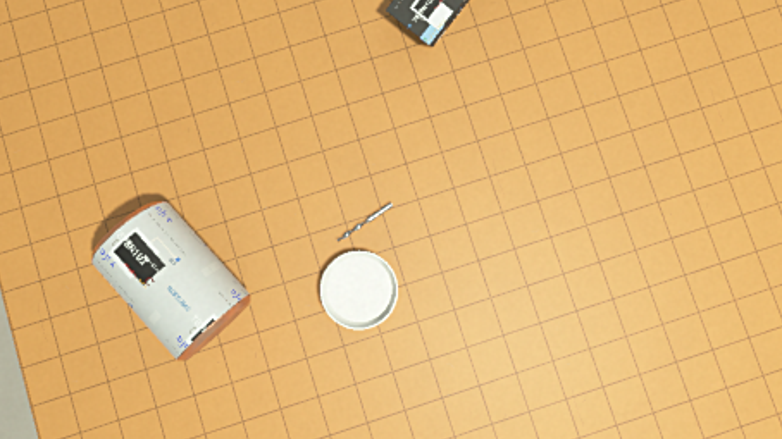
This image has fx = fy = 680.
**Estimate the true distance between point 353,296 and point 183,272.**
14.4 centimeters.

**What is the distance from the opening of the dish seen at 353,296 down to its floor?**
1.1 centimeters.

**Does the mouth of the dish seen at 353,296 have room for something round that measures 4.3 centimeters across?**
Yes.

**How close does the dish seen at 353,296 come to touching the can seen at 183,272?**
5.7 centimeters.

